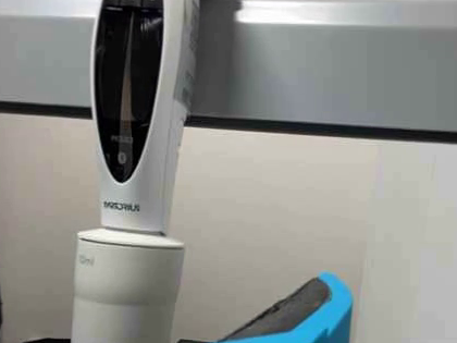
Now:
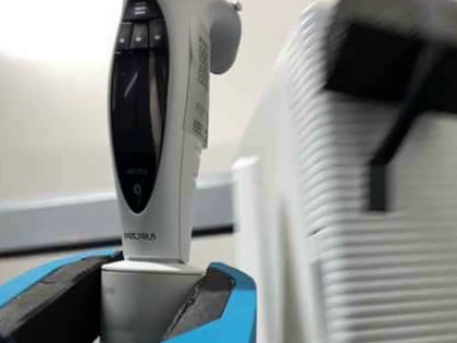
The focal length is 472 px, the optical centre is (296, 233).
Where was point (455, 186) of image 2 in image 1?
out of view
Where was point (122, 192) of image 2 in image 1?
moved
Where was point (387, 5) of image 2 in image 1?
out of view
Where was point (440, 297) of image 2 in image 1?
out of view
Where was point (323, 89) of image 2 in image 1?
out of view
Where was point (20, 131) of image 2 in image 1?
out of view
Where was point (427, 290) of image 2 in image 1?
out of view
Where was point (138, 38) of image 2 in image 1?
moved
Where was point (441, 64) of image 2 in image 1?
out of view
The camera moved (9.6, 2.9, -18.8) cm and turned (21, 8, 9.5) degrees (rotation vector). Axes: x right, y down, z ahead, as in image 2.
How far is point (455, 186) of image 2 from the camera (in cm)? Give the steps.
In image 1: out of view, so can't triangulate
Depth by eye ≈ 33.8 cm
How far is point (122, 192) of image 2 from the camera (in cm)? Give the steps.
In image 1: it moved, so can't triangulate
Depth by eye ≈ 12.4 cm
